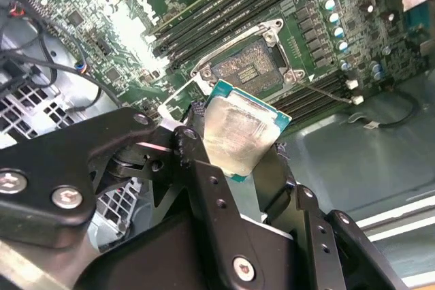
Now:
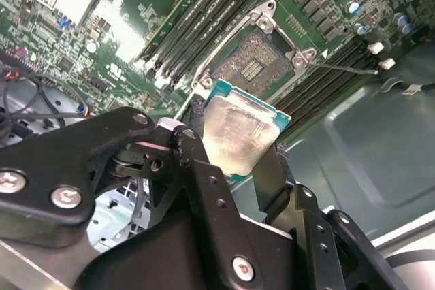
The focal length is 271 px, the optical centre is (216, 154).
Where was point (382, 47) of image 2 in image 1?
[356, 85]
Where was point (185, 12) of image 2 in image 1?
[205, 6]
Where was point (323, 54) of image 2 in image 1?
[309, 77]
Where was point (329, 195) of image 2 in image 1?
hidden
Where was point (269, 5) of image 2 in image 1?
[277, 22]
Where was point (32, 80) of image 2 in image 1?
[35, 24]
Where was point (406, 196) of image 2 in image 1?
[351, 206]
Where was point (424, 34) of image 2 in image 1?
[389, 84]
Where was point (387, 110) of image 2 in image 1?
[349, 137]
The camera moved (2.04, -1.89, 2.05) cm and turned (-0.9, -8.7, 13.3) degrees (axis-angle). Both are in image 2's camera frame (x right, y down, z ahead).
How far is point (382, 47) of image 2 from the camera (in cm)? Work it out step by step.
Same point in image 1: (356, 85)
Lens distortion: small
Corrected for the turn = (356, 85) rotated by (0.9, 8.7, -13.3) degrees = (390, 35)
Shift in y = 35 - 47 = -12 px
Pixels from centre = 35 - 154 = -119 px
Depth = (focal length * move down - pixels from centre * move ahead) / shift = (271 * (-1.89) - (-119) * 2.05) / (-12) = (-512.19 - (-243.95)) / (-12) = -268.24 / (-12) = 22.4 cm
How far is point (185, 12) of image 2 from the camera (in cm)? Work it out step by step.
Same point in image 1: (205, 6)
Lens distortion: small
Corrected for the turn = (205, 6) rotated by (0.9, 8.7, -13.3) degrees = (211, 3)
Shift in x = 211 - 185 = 26 px
Pixels from centre = 211 - 216 = -5 px
Depth = (focal length * move right - pixels from centre * move ahead) / shift = (271 * 2.04 - (-5) * 2.05) / 26 = (552.84 - (-10.25)) / 26 = 563.09 / 26 = 21.7 cm
